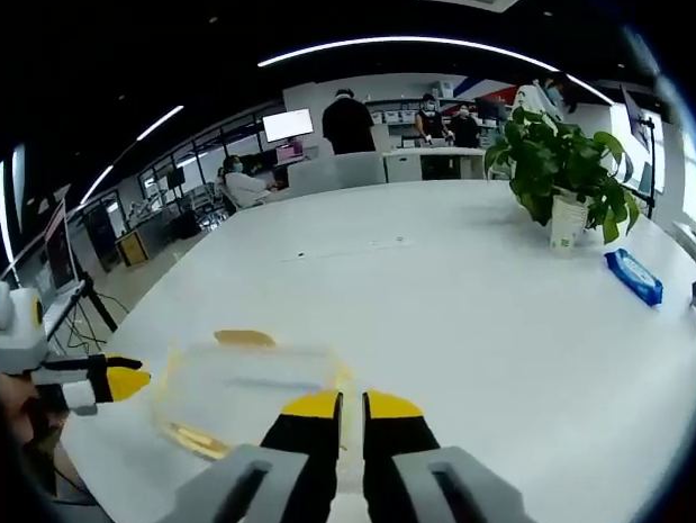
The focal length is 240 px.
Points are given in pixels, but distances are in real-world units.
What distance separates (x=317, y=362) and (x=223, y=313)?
0.701 ft

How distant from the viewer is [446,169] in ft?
11.052

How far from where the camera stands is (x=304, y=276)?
1.375ft

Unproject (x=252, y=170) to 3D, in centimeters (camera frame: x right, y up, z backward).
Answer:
(-199.7, 194.1, -443.4)

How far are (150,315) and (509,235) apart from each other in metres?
0.832

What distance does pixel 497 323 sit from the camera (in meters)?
0.243

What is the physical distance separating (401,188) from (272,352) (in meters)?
0.818

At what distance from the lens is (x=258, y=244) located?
2.010 ft

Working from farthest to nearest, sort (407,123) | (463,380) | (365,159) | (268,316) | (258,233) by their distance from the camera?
1. (407,123)
2. (365,159)
3. (258,233)
4. (268,316)
5. (463,380)

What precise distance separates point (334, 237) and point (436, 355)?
38.0cm

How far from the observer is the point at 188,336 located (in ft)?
1.032

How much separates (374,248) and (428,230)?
0.467 feet

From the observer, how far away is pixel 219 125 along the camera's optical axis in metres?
4.197

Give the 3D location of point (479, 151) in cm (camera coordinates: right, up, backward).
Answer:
(162.1, 140.1, -238.6)

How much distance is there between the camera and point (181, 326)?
342 millimetres

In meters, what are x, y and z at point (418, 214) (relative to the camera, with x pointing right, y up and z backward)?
(0.188, 0.127, -0.604)

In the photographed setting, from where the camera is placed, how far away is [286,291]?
384mm

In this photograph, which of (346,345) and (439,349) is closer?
(439,349)

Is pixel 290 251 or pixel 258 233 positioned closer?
pixel 290 251

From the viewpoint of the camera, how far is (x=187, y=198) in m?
4.160

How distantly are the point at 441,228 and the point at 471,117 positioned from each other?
408.9 centimetres

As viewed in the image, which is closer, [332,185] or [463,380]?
[463,380]

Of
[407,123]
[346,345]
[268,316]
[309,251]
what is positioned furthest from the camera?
[407,123]
